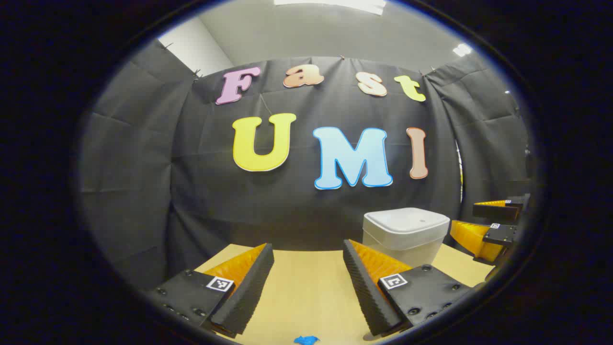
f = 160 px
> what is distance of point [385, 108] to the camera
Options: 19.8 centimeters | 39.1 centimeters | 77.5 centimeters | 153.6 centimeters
77.5 centimeters
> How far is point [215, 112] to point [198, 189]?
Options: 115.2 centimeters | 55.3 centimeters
55.3 centimeters
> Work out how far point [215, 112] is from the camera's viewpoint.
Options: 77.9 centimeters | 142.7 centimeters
77.9 centimeters
